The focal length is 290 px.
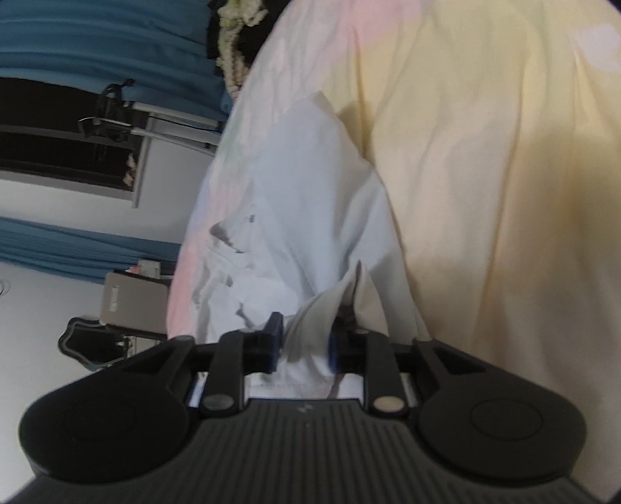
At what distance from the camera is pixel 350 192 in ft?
0.48

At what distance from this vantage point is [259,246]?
0.998 ft

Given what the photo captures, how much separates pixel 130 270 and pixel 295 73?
188.2cm

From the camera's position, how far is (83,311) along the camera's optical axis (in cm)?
155.5

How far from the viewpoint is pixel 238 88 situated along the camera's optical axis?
0.99 m

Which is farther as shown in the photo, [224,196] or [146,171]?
[146,171]

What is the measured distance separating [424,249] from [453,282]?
2.6 centimetres

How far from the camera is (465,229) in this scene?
12.3 centimetres

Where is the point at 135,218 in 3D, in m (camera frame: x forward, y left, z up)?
(1.679, 1.115, 0.212)

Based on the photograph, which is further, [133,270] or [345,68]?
[133,270]

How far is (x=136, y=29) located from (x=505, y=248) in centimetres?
154.8

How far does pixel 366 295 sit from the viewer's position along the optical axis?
119mm

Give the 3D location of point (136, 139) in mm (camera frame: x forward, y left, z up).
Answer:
(1404, 985, 653)

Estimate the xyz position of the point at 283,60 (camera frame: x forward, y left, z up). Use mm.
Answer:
(350, 29, 274)

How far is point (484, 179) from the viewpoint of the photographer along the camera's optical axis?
11.3cm

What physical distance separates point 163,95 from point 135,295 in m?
0.96

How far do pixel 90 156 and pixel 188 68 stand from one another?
2.815 ft

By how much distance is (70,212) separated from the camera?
4.750 feet

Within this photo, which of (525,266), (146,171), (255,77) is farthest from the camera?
(146,171)

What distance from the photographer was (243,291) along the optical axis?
0.32 m

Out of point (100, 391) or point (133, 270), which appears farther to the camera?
point (133, 270)

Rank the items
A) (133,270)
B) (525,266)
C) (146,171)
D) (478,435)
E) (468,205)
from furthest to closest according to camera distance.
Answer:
(133,270), (146,171), (468,205), (525,266), (478,435)

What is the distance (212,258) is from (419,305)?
33.2cm
